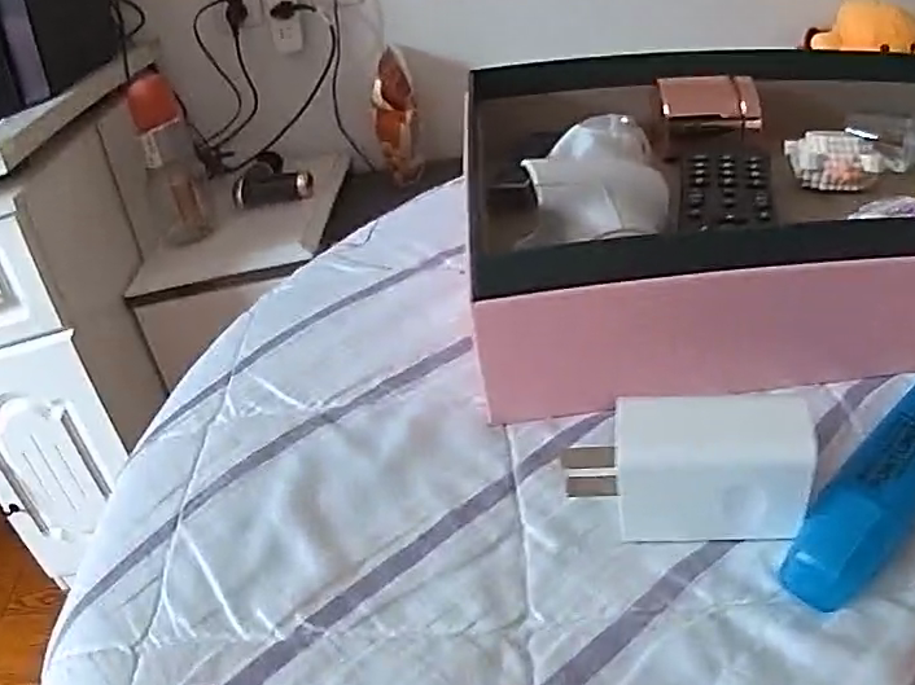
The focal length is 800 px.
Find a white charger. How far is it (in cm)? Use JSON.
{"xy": [710, 470], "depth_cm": 19.0}
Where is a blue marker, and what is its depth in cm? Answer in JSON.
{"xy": [876, 490], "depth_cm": 20.1}
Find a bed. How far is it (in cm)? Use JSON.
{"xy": [462, 649], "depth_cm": 18.8}
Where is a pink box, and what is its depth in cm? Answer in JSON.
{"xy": [824, 332], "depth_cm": 24.7}
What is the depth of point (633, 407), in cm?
19.8
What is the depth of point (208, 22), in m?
1.07
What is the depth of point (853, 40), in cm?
106.8
